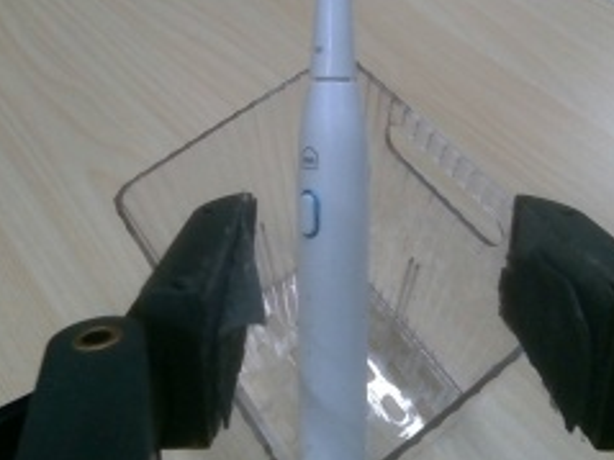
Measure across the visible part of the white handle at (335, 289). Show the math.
True span ~ 2.3 cm
Edges: (299, 289), (368, 289)
Span in the image = 368 - 299 = 69 px
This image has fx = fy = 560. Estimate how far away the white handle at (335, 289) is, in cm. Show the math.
Distance = focal length * true span / span in the image = 560 * 2.3 / 69 = 18.7 cm
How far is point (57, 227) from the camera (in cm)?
28.5
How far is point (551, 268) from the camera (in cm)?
8.4
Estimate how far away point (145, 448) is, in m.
0.050
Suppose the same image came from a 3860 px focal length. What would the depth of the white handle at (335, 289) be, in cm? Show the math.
Distance = focal length * true span / span in the image = 3860 * 2.3 / 69 = 128.7 cm
